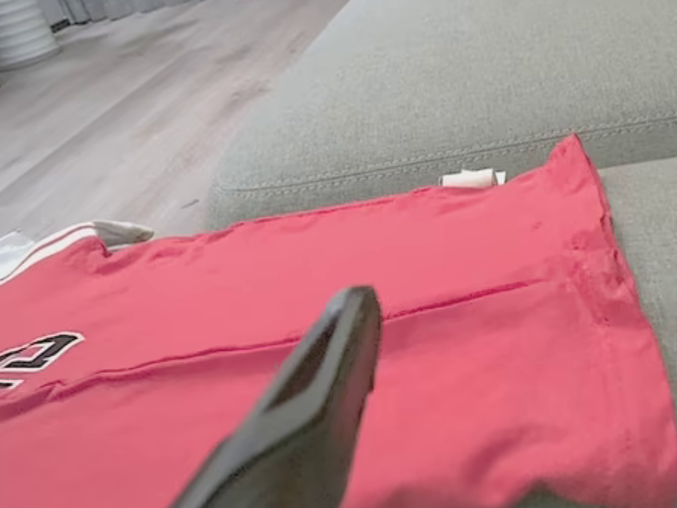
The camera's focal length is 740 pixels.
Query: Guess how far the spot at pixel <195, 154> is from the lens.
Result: Roughly 178.4 cm.
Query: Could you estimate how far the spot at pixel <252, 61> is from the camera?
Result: Looks like 242.0 cm.
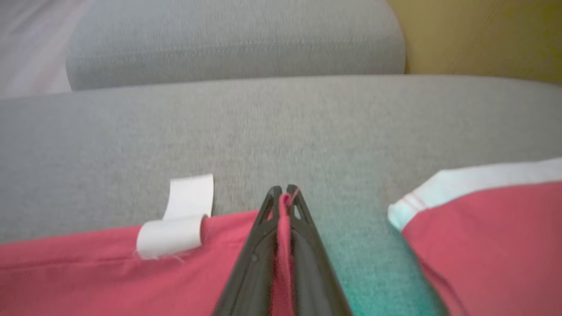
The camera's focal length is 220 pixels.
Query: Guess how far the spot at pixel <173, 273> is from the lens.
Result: Roughly 9.2 cm.
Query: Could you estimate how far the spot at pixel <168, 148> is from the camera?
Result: Looks like 14.8 cm.
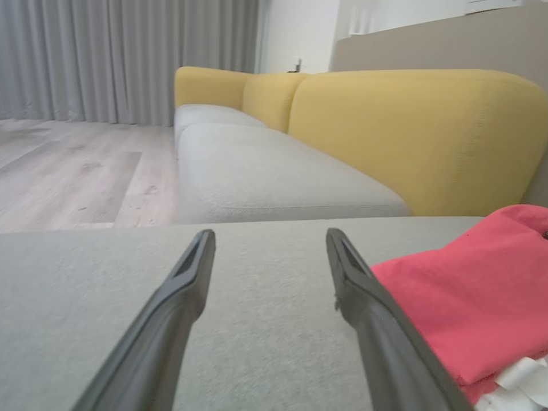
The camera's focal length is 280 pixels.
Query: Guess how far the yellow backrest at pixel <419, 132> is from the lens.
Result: Roughly 76.6 cm.
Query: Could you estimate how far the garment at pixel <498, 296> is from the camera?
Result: Looks like 20.7 cm.
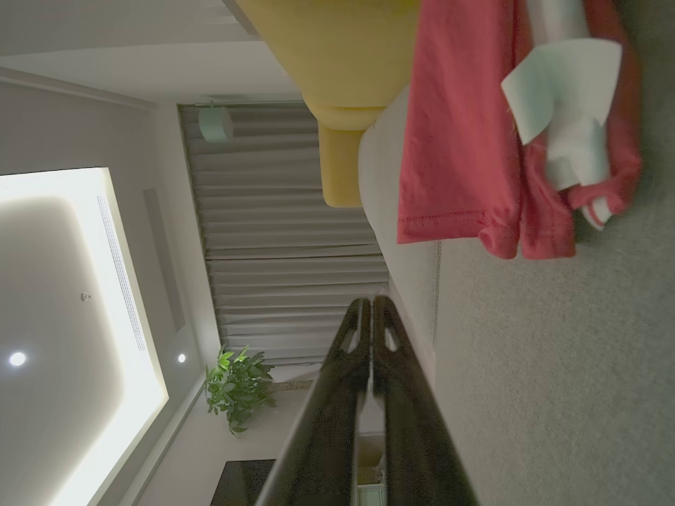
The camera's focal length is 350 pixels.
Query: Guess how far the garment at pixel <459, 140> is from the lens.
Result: Roughly 19.2 cm.
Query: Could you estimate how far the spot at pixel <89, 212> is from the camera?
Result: Looks like 291.1 cm.
